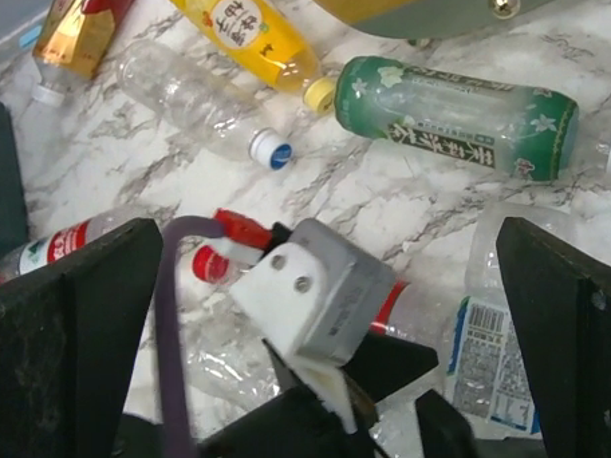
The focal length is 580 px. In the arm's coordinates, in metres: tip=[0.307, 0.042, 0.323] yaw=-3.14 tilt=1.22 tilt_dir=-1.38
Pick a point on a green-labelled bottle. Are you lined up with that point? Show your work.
Green-labelled bottle: pixel (503, 126)
Spot straight below the gripper: (530, 297)
Gap right in the picture: about 0.003 m
Gap up in the picture: about 0.109 m
Picture right, in the arm's axes = (cos(yaw), sin(yaw)) = (cos(-3.14), sin(-3.14)) = (-1.000, -0.002)
Picture up, in the arm's axes = (-sin(yaw), cos(yaw)) = (0.002, -1.000)
Move = gap right * picture right + gap up * picture up = 0.003 * (-1.000, -0.002) + 0.109 * (0.002, -1.000) = (-0.003, -0.109) m
Target = tip + move = (0.307, 0.042) + (-0.003, -0.109) = (0.304, -0.067) m
Distance to move = sqrt((-0.003)^2 + (-0.109)^2) = 0.109 m
Lined up (within 0.02 m)? 0.109 >= 0.02, so no
